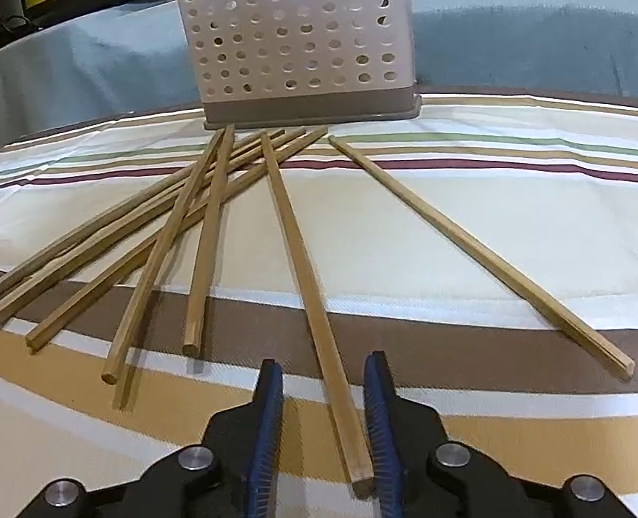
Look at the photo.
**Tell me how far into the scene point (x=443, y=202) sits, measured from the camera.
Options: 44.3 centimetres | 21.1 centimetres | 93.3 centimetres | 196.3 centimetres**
21.1 centimetres

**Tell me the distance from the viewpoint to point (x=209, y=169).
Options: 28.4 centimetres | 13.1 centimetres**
28.4 centimetres

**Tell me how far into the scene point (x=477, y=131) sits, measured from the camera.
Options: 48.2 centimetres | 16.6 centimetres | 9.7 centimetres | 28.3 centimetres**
28.3 centimetres

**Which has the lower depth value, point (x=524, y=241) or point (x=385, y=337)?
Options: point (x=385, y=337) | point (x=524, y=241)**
point (x=385, y=337)

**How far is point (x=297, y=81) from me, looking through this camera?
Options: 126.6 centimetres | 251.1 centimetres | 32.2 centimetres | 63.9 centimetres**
32.2 centimetres

